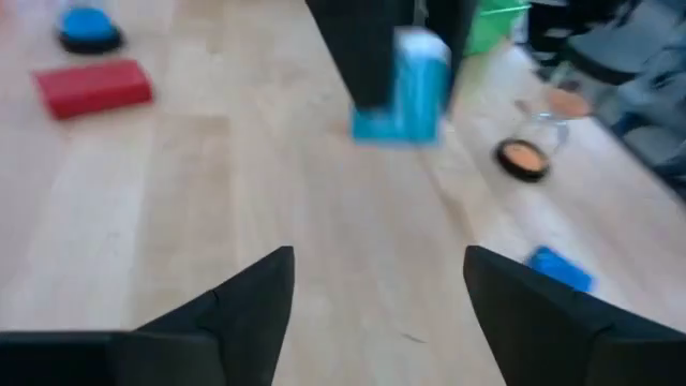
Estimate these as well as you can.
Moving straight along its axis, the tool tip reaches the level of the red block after 5.5 inches.
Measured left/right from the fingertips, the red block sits 6.7 inches to the left.
